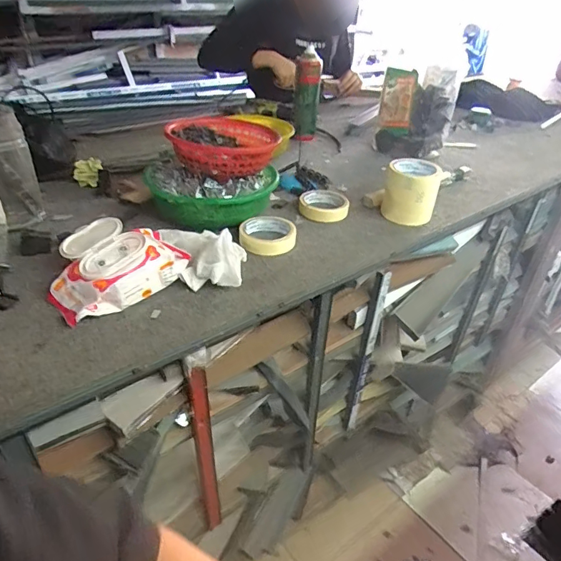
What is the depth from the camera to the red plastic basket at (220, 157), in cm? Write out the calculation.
Edges: (164, 132), (273, 158)
Real size across the view ≈ 19.4 cm
Size in pixels = √((273 - 164)² + (158 - 132)²) = 112 px
Focal length ≈ 470 px
Depth = focal length × real size / size in pixels = 470 × 19.4 / 112 = 81.4 cm
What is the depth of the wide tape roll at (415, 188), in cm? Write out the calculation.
Edges: (411, 158), (411, 227)
Real size across the view ≈ 12.9 cm
Size in pixels = 227 - 158 = 69 px
Depth = focal length × real size / size in pixels = 470 × 12.9 / 69 = 87.9 cm
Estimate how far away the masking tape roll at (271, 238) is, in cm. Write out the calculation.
Edges: (238, 235), (297, 235)
Real size across the view ≈ 9.9 cm
Size in pixels = 297 - 238 = 59 px
Depth = focal length × real size / size in pixels = 470 × 9.9 / 59 = 78.9 cm
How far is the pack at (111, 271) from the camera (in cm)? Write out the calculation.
Edges: (59, 313), (185, 251)
Real size across the view ≈ 19.5 cm
Size in pixels = √((185 - 59)² + (313 - 251)²) = 140 px
Depth = focal length × real size / size in pixels = 470 × 19.5 / 140 = 65.5 cm
